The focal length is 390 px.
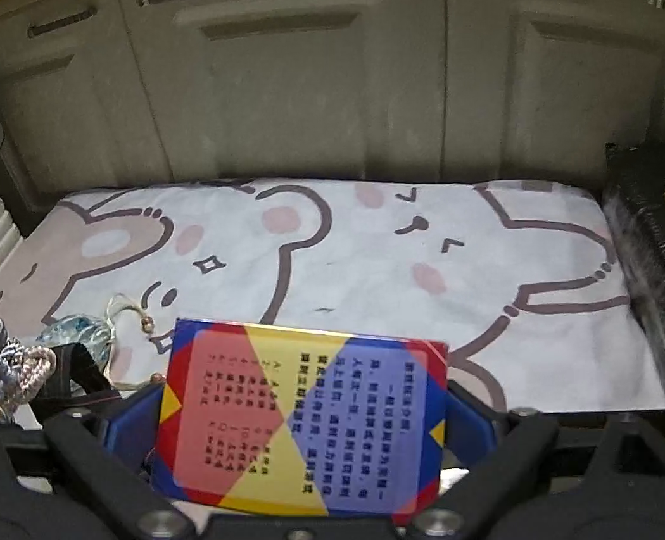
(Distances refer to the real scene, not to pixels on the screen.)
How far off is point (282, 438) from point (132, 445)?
0.142 ft

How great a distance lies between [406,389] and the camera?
0.11 meters

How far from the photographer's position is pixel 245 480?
0.10m

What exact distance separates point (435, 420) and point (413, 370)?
0.02 meters

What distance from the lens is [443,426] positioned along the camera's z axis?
10.7 cm

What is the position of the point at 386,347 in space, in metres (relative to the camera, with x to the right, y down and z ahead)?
(0.017, 0.024, 0.118)

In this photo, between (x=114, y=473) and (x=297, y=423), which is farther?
(x=297, y=423)

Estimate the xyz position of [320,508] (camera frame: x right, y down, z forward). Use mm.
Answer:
(-2, 67, 96)

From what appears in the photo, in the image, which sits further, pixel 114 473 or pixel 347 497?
pixel 347 497

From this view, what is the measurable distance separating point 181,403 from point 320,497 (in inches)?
1.94

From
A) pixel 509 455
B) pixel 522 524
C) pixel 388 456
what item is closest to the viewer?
pixel 522 524

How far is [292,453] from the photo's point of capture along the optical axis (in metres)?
0.10

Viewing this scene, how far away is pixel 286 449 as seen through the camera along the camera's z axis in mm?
103

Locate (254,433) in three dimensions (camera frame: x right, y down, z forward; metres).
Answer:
(-0.022, 0.047, 0.104)

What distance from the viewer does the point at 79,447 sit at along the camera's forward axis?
68 mm

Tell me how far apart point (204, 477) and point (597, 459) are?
0.10 metres

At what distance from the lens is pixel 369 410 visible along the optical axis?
109 millimetres

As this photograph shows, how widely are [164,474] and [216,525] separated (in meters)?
0.06

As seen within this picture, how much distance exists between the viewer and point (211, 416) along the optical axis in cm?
10.6

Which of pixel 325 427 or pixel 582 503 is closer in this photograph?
pixel 582 503

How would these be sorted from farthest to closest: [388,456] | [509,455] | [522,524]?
[388,456]
[509,455]
[522,524]

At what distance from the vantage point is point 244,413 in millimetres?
106

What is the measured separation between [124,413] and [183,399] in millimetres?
19
